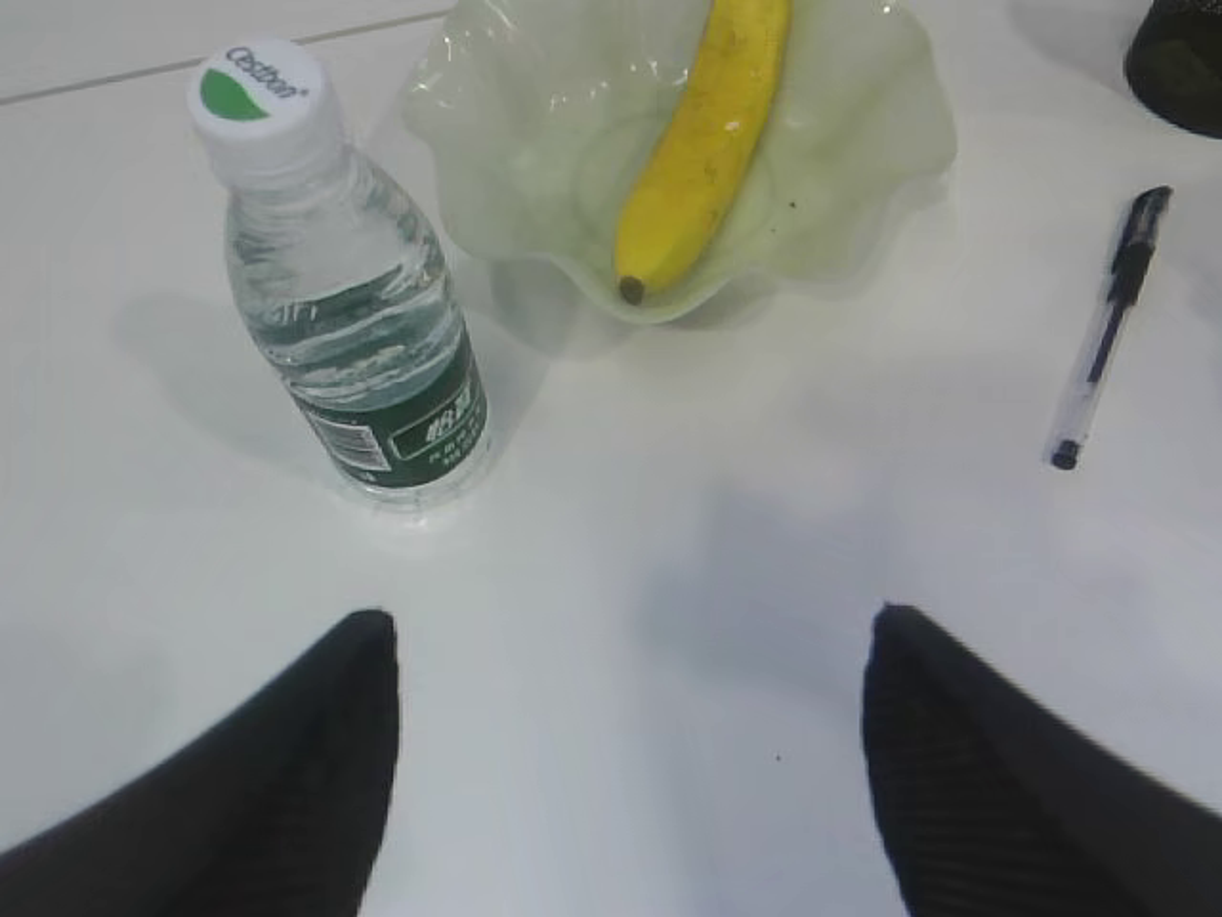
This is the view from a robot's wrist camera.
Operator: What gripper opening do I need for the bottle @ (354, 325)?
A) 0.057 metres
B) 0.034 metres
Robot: A
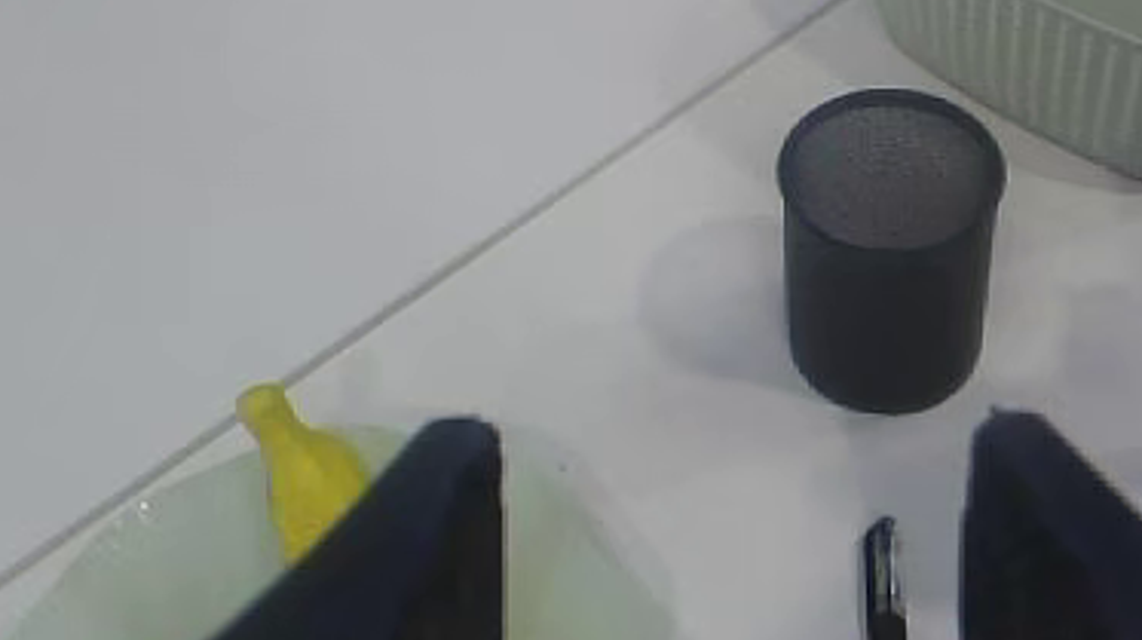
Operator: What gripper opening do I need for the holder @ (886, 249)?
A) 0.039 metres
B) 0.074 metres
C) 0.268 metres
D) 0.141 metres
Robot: B
